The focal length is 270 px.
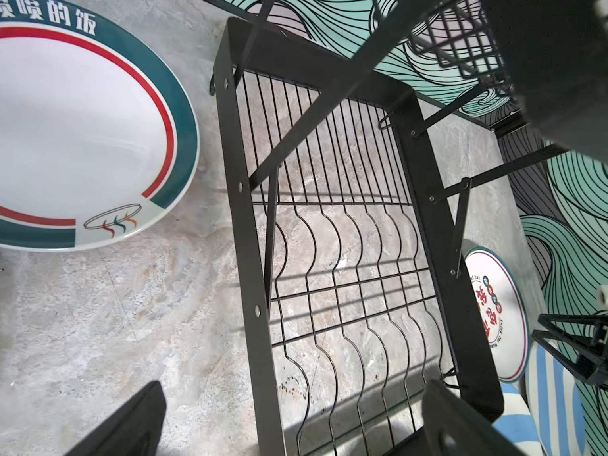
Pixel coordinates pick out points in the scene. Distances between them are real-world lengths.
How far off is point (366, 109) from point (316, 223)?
218 millimetres

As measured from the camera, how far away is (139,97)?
0.795 ft

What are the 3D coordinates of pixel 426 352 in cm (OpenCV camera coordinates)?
(16.2, 15.5, 35.5)

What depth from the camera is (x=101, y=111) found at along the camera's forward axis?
0.740 feet

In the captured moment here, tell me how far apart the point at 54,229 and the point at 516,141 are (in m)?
0.92

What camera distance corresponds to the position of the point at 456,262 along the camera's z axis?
13.79 inches

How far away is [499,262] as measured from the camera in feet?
1.61

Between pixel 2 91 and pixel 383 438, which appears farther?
pixel 383 438

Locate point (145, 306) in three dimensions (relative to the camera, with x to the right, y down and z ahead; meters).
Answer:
(-0.128, 0.059, 0.209)

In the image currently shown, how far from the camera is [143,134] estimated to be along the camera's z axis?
0.24m

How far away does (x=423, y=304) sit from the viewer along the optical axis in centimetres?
37.3

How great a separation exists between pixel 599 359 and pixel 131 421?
0.55 metres

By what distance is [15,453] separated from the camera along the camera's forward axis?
0.501 feet

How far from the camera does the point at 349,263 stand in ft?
1.05

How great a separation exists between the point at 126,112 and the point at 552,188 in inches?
33.50

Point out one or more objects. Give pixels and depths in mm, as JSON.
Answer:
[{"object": "teal-rimmed plate", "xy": [40, 130], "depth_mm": 200}]

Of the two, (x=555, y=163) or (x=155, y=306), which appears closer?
(x=155, y=306)

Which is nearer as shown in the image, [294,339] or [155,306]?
[155,306]
